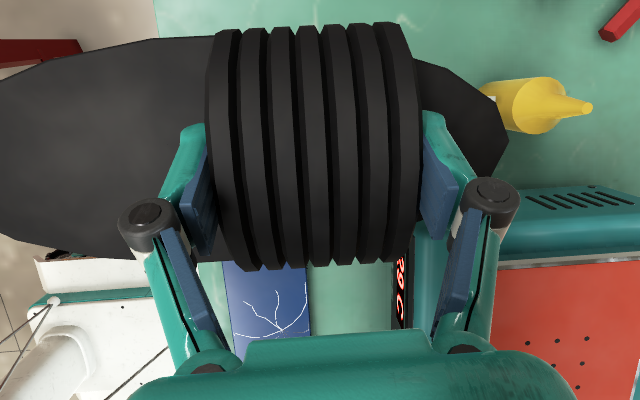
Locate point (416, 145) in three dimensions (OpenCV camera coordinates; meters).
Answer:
(0.031, -0.018, 0.115)

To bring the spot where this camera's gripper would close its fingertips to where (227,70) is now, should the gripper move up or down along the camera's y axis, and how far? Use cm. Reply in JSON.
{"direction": "up", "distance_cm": 2.6}

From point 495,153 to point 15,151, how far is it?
0.207 m

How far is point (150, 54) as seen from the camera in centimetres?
14.2

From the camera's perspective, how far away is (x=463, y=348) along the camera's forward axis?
67mm

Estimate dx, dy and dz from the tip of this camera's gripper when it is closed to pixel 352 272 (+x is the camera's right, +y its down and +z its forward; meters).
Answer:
(0.031, 0.082, 0.188)

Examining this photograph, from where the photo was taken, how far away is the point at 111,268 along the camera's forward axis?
1.005 metres

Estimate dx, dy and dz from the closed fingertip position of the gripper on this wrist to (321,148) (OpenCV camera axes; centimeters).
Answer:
(0.2, 0.0, -2.2)

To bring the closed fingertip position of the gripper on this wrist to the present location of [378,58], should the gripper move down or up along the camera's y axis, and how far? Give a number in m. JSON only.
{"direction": "up", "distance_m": 0.030}

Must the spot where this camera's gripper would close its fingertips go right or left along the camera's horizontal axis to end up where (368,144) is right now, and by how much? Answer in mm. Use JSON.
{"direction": "right", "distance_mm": 17}

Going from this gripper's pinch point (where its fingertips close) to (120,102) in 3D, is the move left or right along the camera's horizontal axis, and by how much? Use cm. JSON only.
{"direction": "left", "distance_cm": 8.0}

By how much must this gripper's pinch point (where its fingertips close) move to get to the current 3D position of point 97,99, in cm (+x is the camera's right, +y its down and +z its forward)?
(-8.9, -2.5, 1.0)

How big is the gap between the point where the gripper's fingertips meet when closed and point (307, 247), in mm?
35

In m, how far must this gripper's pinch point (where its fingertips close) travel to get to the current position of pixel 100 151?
0.093

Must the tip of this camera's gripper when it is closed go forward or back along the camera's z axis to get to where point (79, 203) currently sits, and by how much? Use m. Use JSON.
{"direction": "forward", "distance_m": 0.022}

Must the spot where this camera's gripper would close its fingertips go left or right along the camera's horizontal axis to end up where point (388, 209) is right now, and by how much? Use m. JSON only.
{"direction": "right", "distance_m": 0.025}

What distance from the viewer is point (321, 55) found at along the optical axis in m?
0.120

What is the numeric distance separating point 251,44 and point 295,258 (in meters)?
0.078

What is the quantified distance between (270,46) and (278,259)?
77mm

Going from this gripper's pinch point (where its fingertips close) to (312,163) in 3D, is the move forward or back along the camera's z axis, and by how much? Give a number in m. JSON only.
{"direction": "back", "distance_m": 0.021}
